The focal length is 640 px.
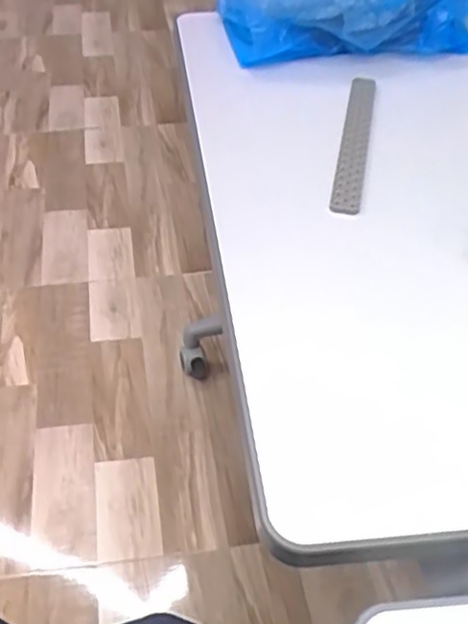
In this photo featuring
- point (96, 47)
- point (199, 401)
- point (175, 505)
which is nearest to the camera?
point (175, 505)

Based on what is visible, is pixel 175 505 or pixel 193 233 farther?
pixel 193 233

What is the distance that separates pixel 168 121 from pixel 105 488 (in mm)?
1056

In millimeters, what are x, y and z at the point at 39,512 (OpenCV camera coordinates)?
(-309, 318, 1004)

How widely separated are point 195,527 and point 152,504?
0.251 ft

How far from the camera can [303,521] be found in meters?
0.990

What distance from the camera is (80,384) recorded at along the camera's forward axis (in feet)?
3.829

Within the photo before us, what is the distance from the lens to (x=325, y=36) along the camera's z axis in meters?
0.700

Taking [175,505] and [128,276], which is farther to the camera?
[128,276]

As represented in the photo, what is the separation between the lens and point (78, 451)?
3.474 feet

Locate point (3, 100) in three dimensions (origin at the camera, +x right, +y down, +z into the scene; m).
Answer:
(-0.614, -0.563, 1.669)

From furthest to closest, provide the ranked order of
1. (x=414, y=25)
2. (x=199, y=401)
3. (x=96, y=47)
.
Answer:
1. (x=96, y=47)
2. (x=199, y=401)
3. (x=414, y=25)

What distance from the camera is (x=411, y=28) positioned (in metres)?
0.708

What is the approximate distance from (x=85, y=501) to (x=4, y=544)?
0.137 meters

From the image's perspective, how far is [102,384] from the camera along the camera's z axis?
1.168m

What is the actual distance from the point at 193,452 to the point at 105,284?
422 mm

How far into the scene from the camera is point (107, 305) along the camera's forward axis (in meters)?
1.282

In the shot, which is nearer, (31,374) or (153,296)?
(31,374)

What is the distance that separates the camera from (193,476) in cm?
104.5

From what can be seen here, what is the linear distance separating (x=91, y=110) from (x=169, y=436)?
1147 mm

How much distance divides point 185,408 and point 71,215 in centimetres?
57.1

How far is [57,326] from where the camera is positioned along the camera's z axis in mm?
1234

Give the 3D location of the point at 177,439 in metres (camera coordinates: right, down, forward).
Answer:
(-0.098, 0.220, 1.110)
